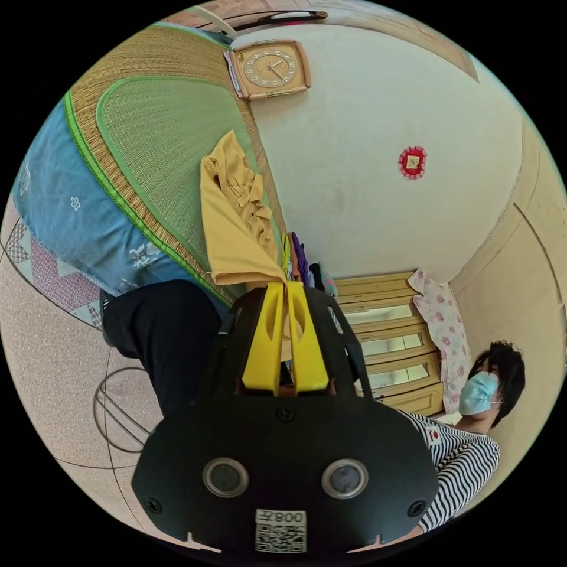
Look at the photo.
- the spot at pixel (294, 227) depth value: 57.7 in.
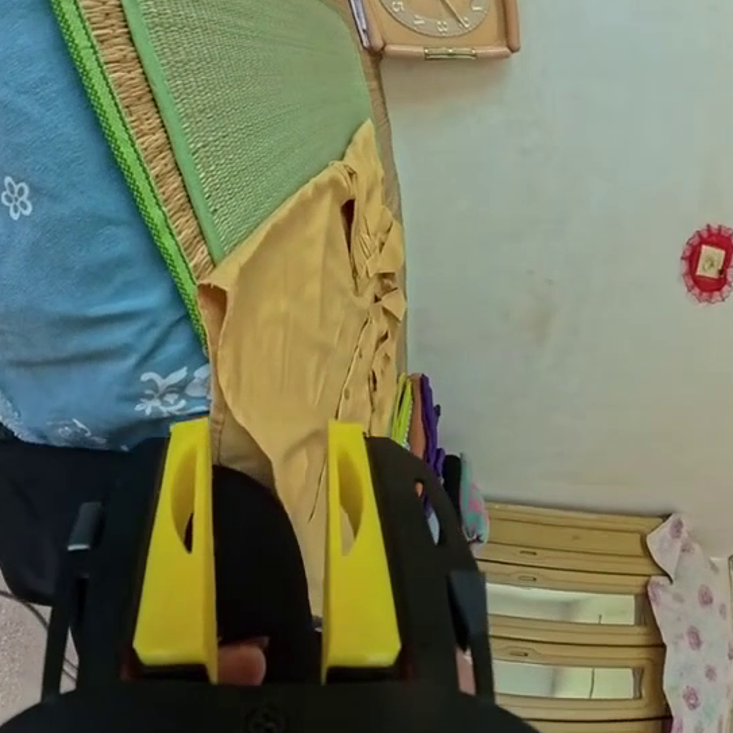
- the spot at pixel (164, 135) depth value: 6.5 in.
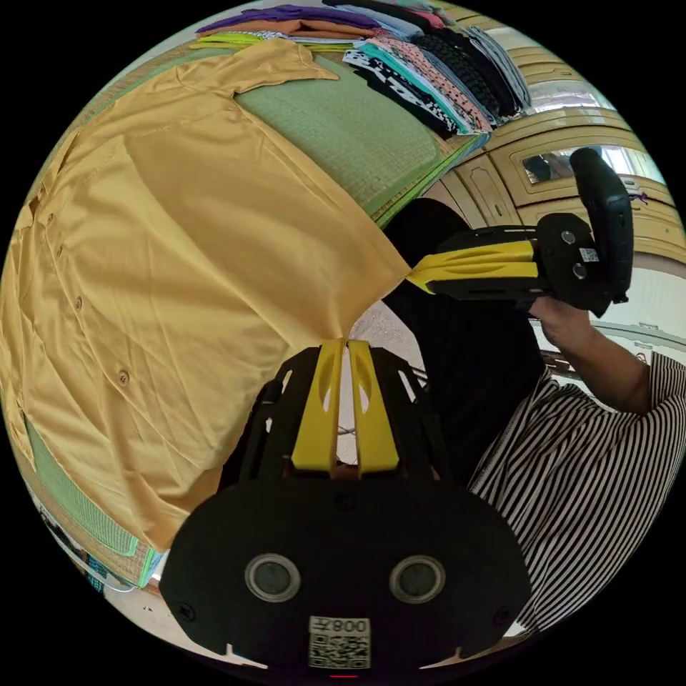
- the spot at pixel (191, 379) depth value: 6.7 in.
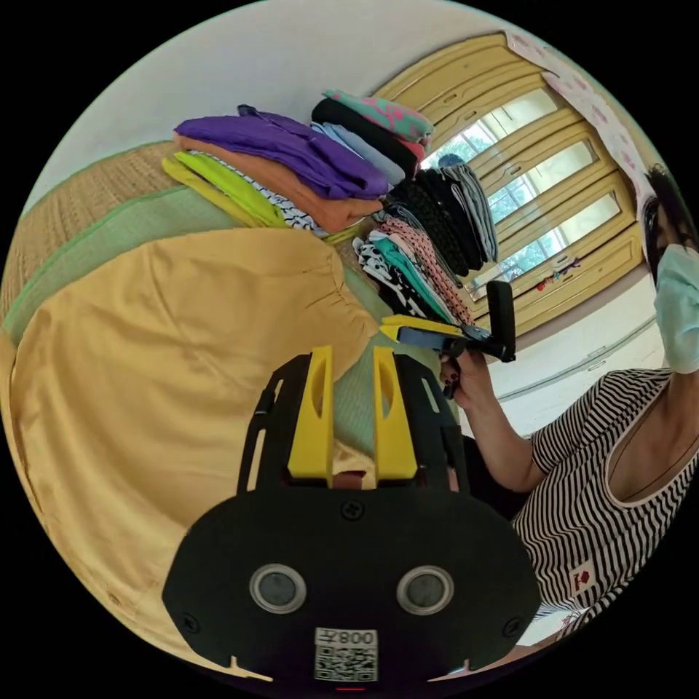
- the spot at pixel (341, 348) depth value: 11.5 in.
